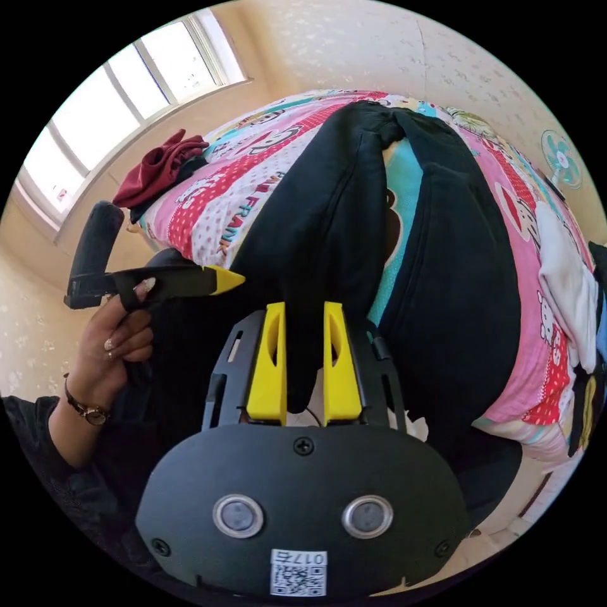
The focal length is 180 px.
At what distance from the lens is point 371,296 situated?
0.398 feet

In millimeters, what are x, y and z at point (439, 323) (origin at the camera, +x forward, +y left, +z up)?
(99, -93, -9)

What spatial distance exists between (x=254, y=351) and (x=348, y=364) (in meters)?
0.045

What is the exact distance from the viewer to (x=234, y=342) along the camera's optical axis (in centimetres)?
8.8

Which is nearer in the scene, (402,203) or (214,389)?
(214,389)

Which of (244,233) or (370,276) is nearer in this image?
(370,276)

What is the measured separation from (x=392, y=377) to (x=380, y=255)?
0.306 feet

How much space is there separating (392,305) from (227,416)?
118mm

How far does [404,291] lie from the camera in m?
0.113

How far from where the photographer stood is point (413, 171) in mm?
158

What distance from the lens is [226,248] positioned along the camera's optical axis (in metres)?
0.190

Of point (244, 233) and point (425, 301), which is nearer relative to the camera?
point (425, 301)

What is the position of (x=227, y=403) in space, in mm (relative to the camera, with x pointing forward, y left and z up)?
(61, 31, -37)

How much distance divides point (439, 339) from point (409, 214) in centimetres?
11.9

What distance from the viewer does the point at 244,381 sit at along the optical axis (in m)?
0.069

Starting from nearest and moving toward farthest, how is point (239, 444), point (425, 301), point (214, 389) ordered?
point (239, 444) < point (214, 389) < point (425, 301)

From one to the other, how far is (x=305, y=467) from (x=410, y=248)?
150mm

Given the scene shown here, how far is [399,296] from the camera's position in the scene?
0.114m

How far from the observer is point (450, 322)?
0.096 m

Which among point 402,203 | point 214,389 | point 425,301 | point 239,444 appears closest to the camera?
point 239,444

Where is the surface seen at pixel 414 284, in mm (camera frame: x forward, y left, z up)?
(111, -80, 19)

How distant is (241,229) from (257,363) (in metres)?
0.171

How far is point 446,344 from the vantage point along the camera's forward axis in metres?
0.098
